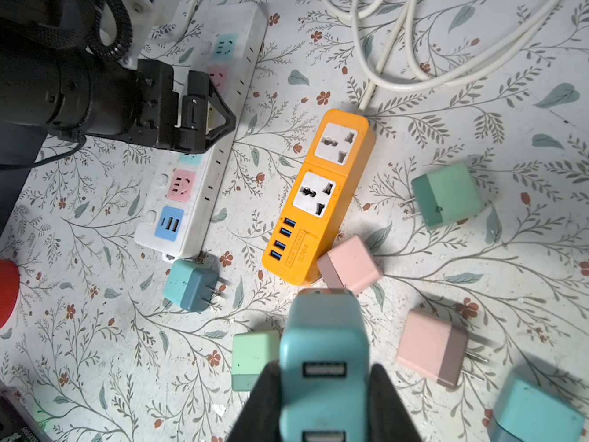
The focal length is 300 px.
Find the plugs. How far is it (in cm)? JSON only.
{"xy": [430, 347], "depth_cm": 22.0}
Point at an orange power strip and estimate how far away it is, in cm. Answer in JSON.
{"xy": [322, 196], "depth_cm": 27.4}
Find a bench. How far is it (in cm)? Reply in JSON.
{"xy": [559, 227], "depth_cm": 23.1}
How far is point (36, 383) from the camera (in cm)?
39.2
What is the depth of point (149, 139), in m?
0.254
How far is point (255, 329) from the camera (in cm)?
30.1
